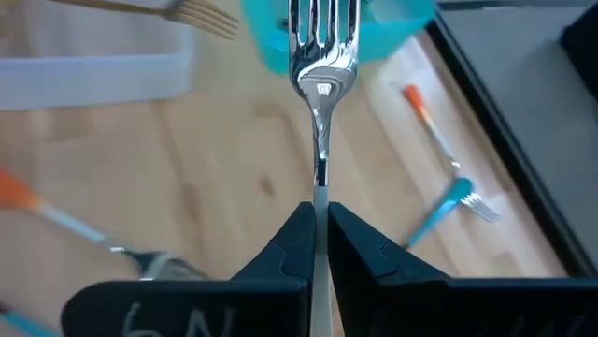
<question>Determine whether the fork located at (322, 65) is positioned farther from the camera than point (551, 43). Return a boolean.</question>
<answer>false</answer>
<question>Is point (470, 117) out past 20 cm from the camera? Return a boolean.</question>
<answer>true</answer>
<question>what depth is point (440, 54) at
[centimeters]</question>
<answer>39.8 cm</answer>
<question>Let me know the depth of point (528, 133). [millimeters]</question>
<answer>1622 mm</answer>
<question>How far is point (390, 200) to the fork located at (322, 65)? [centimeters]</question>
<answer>22.3 cm</answer>
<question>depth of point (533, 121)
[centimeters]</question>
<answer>166.5 cm</answer>
